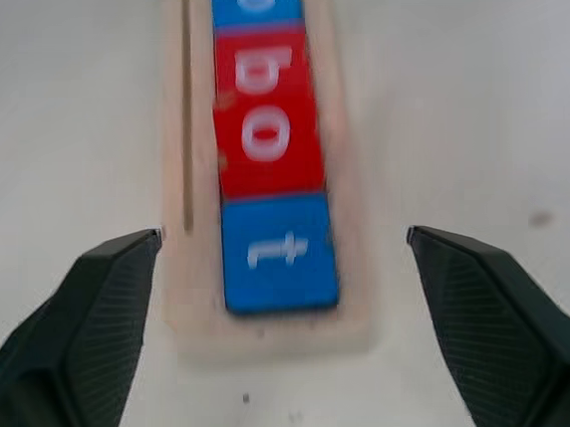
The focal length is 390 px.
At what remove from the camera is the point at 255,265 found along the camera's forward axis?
11.3 centimetres

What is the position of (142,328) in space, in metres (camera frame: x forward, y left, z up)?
(0.089, 0.033, -0.027)

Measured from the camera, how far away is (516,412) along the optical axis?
65 mm

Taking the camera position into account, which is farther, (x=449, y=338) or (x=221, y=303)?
(x=221, y=303)

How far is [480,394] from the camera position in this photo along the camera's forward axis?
73mm

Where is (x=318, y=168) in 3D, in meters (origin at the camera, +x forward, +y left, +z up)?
(0.120, -0.010, 0.014)

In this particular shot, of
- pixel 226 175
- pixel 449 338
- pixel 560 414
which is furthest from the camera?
pixel 226 175

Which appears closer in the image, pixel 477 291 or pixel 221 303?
pixel 477 291

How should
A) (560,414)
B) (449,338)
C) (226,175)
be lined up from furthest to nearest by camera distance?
(226,175), (449,338), (560,414)

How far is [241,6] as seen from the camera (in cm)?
13.8

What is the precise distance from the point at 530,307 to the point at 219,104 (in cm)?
10.0

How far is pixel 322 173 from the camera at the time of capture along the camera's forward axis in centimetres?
12.0

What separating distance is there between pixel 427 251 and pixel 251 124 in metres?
0.064

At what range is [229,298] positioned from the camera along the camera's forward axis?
0.111m

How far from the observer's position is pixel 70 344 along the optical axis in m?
0.056

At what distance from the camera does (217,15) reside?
0.450ft

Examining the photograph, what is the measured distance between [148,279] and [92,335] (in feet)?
0.105

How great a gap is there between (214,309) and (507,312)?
0.269ft

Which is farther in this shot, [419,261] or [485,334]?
[419,261]

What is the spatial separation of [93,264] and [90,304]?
0.012 metres

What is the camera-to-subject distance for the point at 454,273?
3.21 inches

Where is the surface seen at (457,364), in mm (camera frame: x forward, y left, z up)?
(82, -35, -31)

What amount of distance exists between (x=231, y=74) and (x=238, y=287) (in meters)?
0.070
